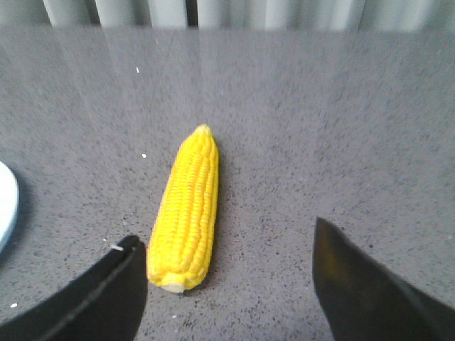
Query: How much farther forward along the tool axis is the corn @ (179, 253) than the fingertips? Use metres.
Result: 0.119 m
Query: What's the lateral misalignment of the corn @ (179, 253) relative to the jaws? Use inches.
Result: 1.5 in to the left
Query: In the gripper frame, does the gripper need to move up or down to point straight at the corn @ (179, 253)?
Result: down
